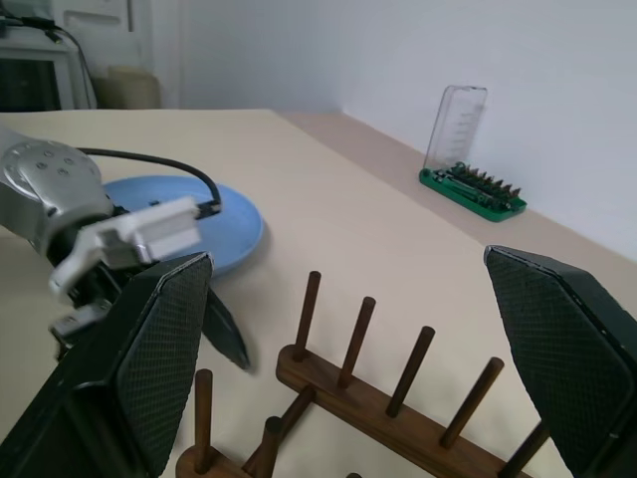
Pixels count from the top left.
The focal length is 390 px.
Could you check if the blue plate at pixel (229, 225) is closer to the camera than 70cm? (Y/N)
Answer: Y
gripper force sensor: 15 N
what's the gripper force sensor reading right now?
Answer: it's reading 15 N.
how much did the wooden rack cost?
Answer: can't tell from the photo.
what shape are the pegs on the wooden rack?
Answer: they're thin, straight rods shaped like cylinders.
If you measured straight from the surface at (82, 279) to the surface at (249, 310) with a ruler, what would you get? Use a full sentence.
Answer: The vector from the surface at (82, 279) to the surface at (249, 310) has a length of 13.5cm.
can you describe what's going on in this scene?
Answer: a pale tabletop holds a wooden rack with upright pegs, a round plate and a green case of bits with its clear lid open. part of a robot arm reaches in from the left, and two dark gripper fingers frame the bottom of the view. there's a plain white wall behind the table.
